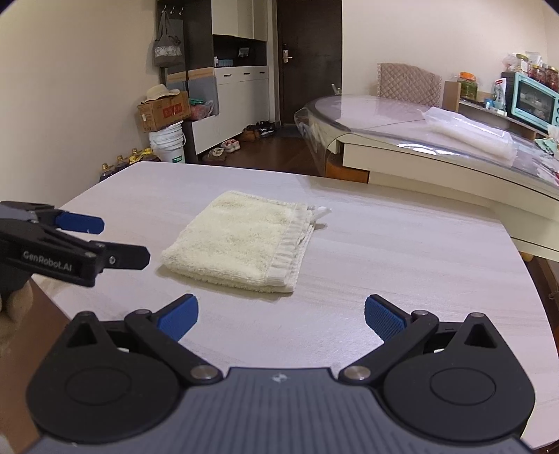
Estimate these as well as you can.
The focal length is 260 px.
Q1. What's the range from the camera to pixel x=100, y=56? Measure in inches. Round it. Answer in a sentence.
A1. The distance from the camera to pixel x=100, y=56 is 48 in.

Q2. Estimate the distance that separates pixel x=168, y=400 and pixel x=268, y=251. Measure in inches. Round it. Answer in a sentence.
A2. The distance of pixel x=168, y=400 from pixel x=268, y=251 is about 8 in.

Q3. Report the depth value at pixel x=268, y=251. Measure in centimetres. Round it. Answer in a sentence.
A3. The distance between the lens and pixel x=268, y=251 is 25 cm.

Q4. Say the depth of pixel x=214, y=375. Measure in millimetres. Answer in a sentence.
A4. From the lens, pixel x=214, y=375 is about 56 mm away.

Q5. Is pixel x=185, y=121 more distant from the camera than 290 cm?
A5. No.

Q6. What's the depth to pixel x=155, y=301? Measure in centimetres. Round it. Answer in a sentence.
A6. From where the picture was taken, pixel x=155, y=301 is about 22 cm away.

